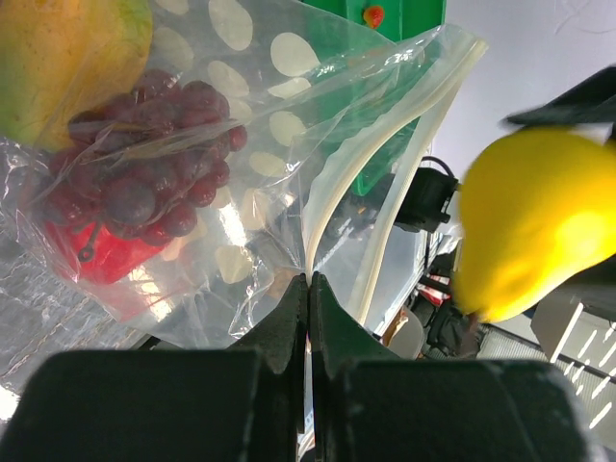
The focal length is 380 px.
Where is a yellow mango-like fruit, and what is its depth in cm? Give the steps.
Pixel: (537, 192)
Endpoints: (535, 128), (535, 302)
Span in pixels = 302 − 128 = 174 px
Real span ≈ 7.3 cm
Depth = focal length × real span / span in pixels = 380 × 7.3 / 174 = 15.9 cm
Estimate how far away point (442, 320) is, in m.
4.166
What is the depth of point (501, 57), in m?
0.639
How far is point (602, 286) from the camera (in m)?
0.175
